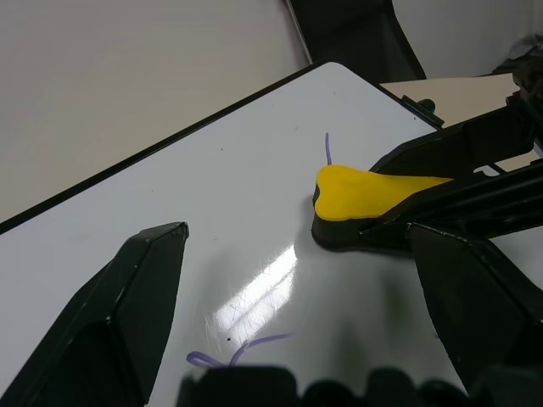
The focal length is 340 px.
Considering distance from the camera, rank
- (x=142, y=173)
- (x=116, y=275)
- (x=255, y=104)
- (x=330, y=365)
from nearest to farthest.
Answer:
(x=116, y=275) → (x=330, y=365) → (x=142, y=173) → (x=255, y=104)

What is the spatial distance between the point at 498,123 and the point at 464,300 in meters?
0.10

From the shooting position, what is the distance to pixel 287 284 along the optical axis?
14.1 centimetres

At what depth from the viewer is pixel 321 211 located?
0.14 meters

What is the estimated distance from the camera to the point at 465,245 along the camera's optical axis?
76mm

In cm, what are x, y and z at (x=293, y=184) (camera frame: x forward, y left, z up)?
(17.5, -1.2, 1.1)

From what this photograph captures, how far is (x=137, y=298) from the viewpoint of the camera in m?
0.07

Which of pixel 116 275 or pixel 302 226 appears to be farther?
pixel 302 226

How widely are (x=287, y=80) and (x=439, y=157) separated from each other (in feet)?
0.39

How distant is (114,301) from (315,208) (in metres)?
0.09

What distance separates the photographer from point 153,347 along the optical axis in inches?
2.92

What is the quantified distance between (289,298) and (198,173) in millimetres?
76

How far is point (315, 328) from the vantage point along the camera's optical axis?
13.0cm

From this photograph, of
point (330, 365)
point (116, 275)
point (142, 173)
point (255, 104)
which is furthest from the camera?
point (255, 104)

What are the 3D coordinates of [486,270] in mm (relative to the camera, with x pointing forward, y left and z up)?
(70, -45, -14)

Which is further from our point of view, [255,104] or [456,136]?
[255,104]

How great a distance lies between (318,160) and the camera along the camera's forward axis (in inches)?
7.44

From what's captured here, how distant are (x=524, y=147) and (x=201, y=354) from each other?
0.16 meters

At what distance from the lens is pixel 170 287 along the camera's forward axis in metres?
0.09

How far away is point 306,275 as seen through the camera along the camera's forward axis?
5.71 inches

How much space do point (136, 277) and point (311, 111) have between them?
0.17 metres

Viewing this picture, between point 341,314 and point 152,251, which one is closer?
point 152,251

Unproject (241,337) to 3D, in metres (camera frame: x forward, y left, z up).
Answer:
(0.124, 0.011, -0.050)
